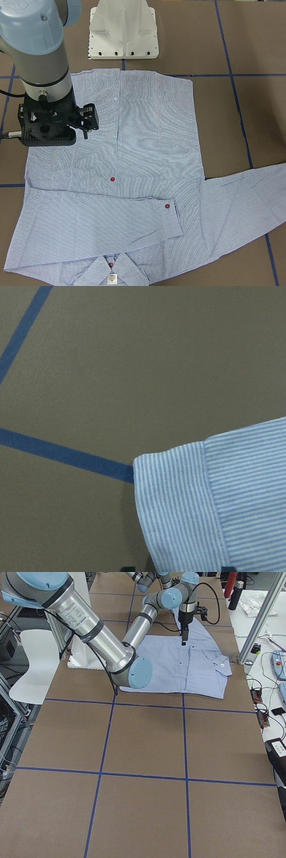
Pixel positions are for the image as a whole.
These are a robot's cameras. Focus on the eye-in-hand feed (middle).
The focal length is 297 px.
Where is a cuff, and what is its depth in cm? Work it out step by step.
Pixel: (173, 513)
Edges: (139, 522), (214, 506)
Size in the image = sqrt((214 - 139)**2 + (522 - 506)**2) = 77 px
Physical size ~ 4.2 cm
Depth = focal length * physical size / size in the image = 297 * 4.2 / 77 = 16.2 cm
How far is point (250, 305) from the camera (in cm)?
22.2
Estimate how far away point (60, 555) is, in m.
0.16
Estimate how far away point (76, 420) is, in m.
0.19
